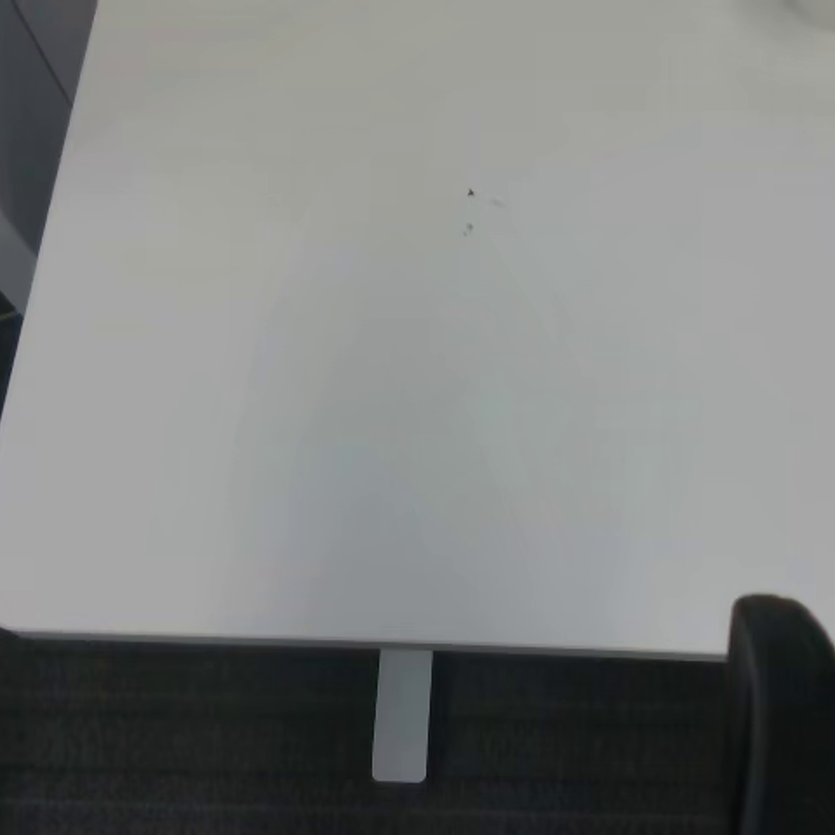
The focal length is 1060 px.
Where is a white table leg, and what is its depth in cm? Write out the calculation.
Location: (400, 738)
Endpoints: (376, 715), (428, 717)
Span in pixels = sqrt((428 - 376)**2 + (717 - 715)**2) = 52 px
Real span ~ 6.3 cm
Depth = focal length * real span / span in pixels = 1060 * 6.3 / 52 = 128.4 cm
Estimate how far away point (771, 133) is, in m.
0.57
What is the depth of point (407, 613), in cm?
47.5
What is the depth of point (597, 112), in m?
0.58
